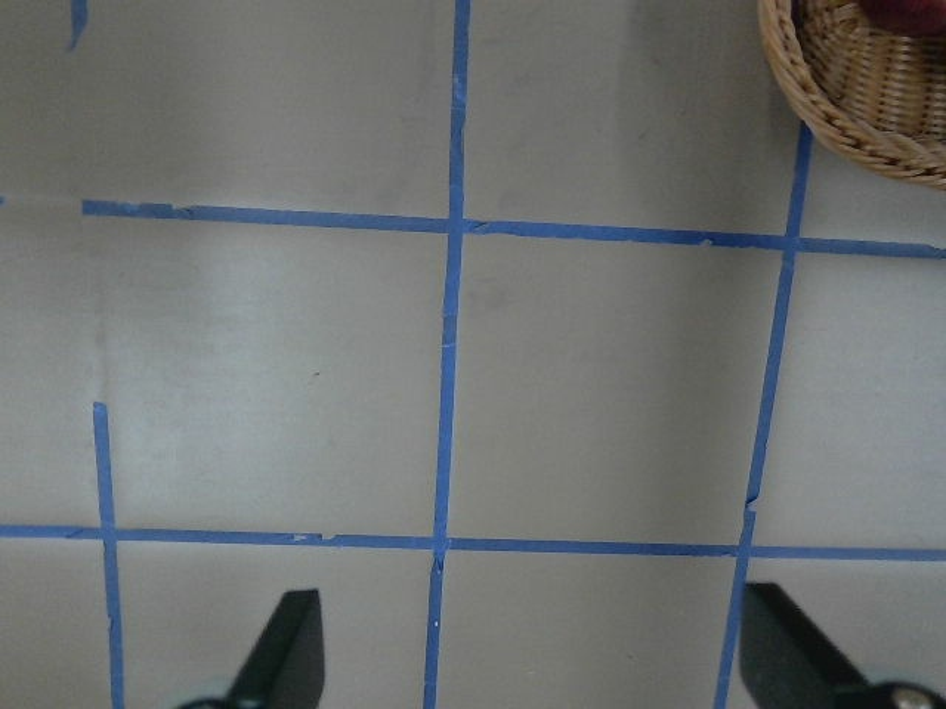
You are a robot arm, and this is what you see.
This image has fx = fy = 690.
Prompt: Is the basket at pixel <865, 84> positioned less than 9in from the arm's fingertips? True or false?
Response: false

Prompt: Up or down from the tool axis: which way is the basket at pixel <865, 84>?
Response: up

